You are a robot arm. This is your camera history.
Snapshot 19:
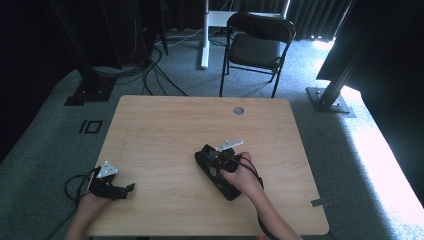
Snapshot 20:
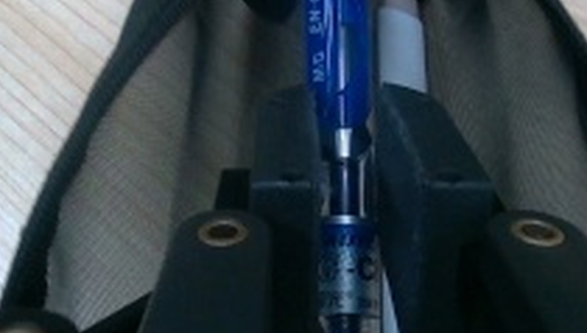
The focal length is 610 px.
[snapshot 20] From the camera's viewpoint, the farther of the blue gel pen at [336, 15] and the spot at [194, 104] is the spot at [194, 104].
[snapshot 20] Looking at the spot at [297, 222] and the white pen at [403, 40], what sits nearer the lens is the spot at [297, 222].
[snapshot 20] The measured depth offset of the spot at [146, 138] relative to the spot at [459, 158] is 8.6 centimetres.
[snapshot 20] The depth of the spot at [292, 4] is 17.9 centimetres.
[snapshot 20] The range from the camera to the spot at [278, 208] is 8.0 centimetres.
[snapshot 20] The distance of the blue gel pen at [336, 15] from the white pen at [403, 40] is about 6.4 centimetres.
